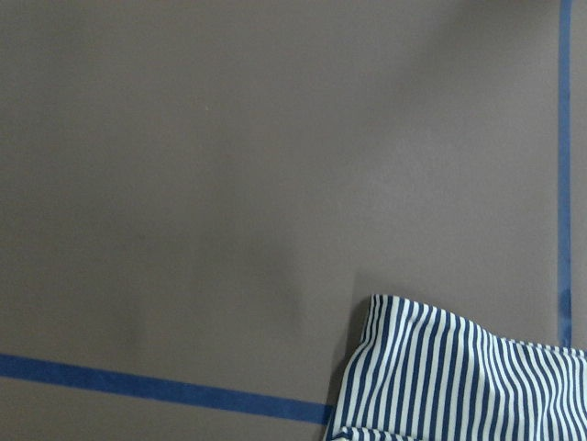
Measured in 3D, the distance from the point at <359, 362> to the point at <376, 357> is 1.0 centimeters.
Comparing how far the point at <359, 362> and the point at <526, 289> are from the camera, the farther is the point at <526, 289>.
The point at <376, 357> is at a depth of 22.5 centimeters.
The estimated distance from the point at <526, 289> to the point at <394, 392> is 10.8 centimeters.
